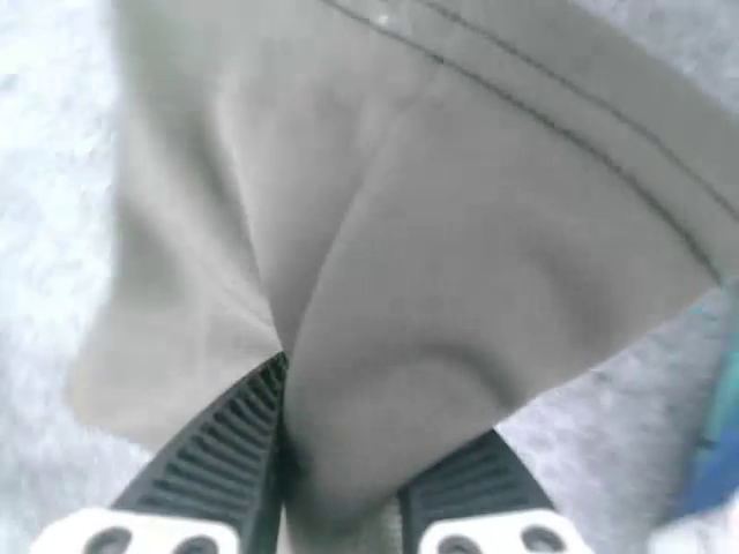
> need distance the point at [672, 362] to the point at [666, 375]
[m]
0.005
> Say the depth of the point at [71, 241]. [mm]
202
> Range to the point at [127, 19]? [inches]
6.5
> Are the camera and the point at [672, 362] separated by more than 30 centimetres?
Nope.
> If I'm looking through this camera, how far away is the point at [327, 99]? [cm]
15.9
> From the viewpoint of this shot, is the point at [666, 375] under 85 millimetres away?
Nope.
